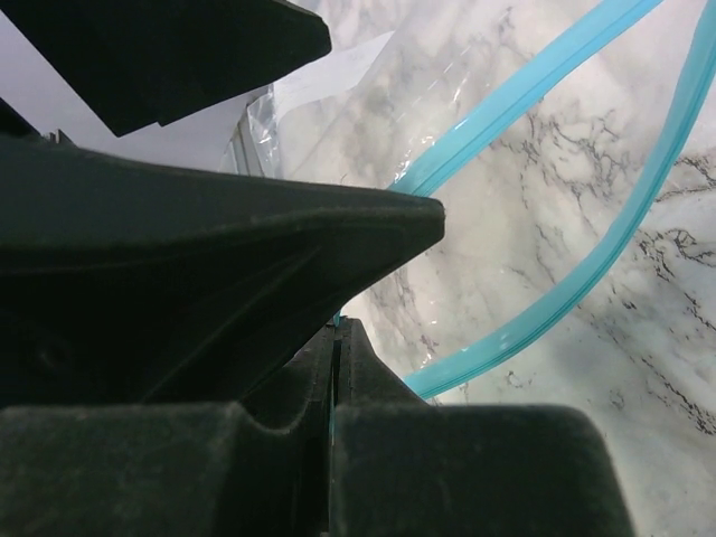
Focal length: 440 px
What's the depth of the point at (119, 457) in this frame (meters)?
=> 0.031 meters
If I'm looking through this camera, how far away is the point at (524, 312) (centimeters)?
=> 20.0 centimeters
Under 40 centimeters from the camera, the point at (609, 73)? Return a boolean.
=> True
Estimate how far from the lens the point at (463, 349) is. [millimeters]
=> 225 millimeters
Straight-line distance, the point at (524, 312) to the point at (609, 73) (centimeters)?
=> 10.8 centimeters
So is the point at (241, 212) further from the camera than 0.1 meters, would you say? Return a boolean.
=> False
